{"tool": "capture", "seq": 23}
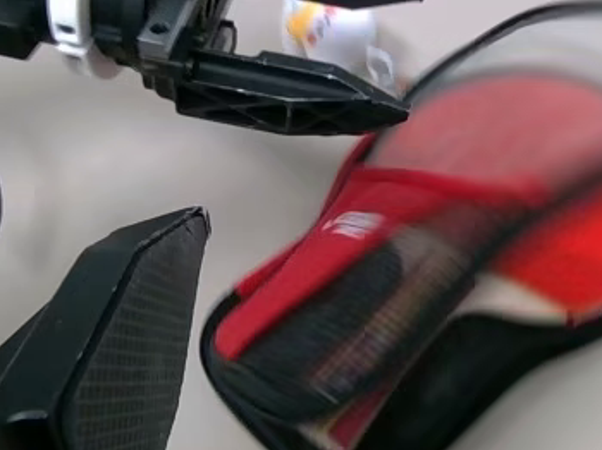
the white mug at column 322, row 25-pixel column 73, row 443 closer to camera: Pixel column 73, row 443.
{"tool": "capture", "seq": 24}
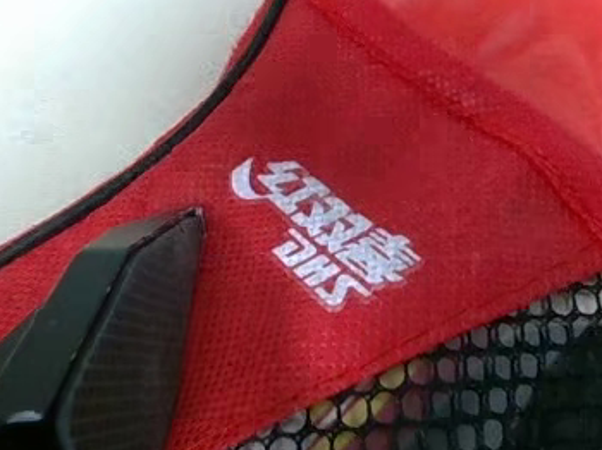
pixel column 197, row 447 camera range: 9.0 centimeters.
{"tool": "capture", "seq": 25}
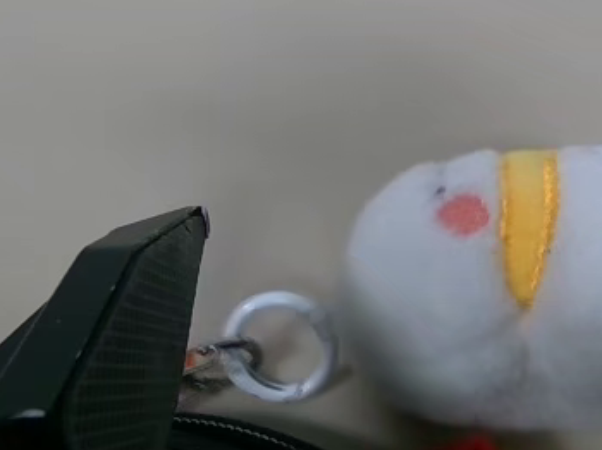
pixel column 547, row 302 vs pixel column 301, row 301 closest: Pixel column 547, row 302.
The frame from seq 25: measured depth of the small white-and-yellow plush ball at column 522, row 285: 9.3 centimeters.
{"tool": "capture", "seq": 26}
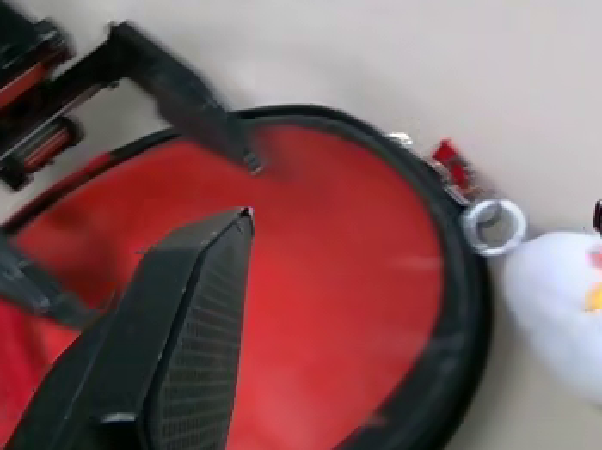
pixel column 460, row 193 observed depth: 26.1 centimeters.
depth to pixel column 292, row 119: 29.1 centimeters.
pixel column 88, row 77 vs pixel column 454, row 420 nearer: Pixel column 454, row 420.
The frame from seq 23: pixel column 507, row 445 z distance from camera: 26.5 centimeters.
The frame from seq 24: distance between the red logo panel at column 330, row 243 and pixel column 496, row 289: 2.5 centimeters.
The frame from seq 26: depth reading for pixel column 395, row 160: 26.7 centimeters.
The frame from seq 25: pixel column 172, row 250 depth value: 8.9 centimeters.
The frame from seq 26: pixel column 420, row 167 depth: 26.4 centimeters.
